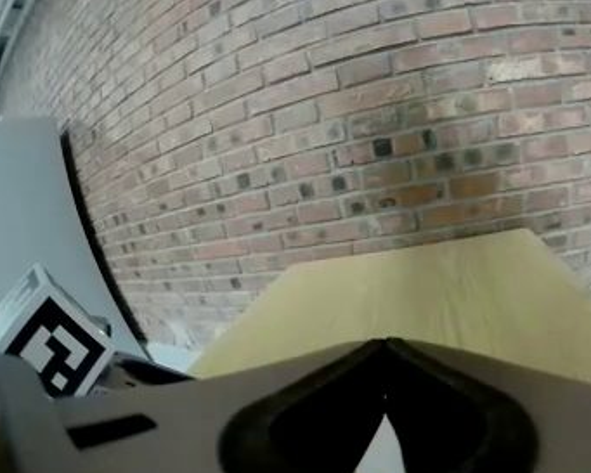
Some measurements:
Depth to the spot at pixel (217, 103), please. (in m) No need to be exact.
0.67 meters
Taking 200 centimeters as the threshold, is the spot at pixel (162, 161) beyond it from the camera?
no
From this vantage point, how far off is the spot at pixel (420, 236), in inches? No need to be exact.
22 inches
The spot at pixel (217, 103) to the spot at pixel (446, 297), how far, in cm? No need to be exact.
71 centimeters
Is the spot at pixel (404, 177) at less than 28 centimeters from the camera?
no
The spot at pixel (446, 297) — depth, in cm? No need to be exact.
35 centimeters
